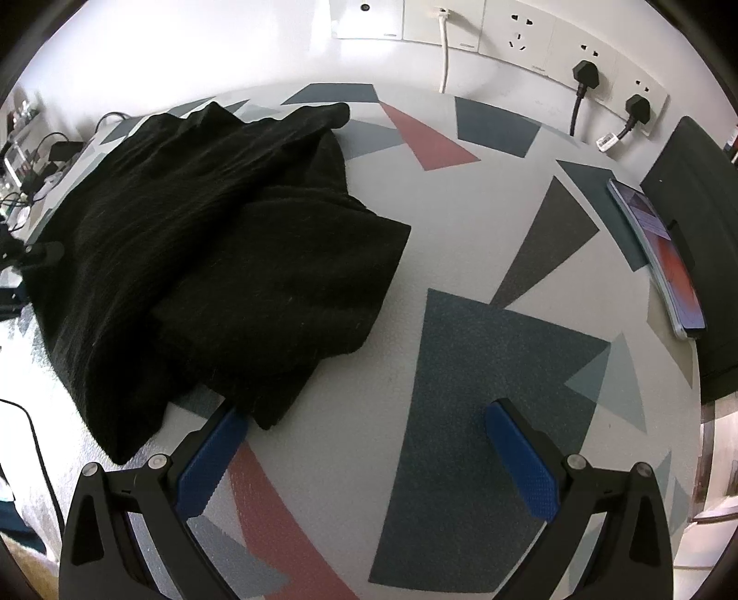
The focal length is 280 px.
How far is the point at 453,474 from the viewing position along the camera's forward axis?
100 millimetres

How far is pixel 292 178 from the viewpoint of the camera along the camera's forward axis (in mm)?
156

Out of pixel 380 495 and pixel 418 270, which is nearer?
pixel 380 495

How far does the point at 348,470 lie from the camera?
0.10 metres

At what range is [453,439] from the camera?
0.11 m

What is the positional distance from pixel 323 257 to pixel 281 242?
0.069 ft

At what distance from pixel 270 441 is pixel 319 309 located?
6.0 cm

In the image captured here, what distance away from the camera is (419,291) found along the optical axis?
0.442ft

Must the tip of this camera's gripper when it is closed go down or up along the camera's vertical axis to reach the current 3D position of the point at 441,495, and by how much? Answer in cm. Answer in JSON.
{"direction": "down", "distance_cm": 3.6}

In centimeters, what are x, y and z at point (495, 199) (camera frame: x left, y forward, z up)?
(-8.5, 16.2, 7.6)

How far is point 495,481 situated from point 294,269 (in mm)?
126

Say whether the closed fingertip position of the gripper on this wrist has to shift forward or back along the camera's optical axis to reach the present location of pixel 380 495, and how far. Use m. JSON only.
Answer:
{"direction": "back", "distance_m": 0.032}

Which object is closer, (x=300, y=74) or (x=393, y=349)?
(x=393, y=349)

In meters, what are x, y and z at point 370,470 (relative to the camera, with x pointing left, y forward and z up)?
(-0.002, 0.102, -0.061)

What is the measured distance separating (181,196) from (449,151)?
19.3 centimetres

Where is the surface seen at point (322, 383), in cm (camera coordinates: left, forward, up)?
(1.8, 11.7, -2.9)

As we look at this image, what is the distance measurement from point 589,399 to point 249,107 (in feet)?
1.29

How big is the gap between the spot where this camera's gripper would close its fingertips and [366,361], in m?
0.02

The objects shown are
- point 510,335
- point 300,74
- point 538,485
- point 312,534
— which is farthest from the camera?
point 300,74

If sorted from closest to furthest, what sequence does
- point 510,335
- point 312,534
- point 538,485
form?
1. point 538,485
2. point 312,534
3. point 510,335

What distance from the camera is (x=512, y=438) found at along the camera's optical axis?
84 millimetres

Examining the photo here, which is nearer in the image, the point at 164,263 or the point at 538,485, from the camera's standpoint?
the point at 538,485

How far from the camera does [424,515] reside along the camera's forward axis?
9.3cm

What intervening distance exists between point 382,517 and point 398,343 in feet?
0.25

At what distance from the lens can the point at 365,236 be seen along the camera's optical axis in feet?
0.42

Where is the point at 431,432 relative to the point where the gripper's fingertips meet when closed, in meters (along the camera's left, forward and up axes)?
(-0.026, -0.022, -0.011)

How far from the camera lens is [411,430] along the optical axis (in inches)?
4.26
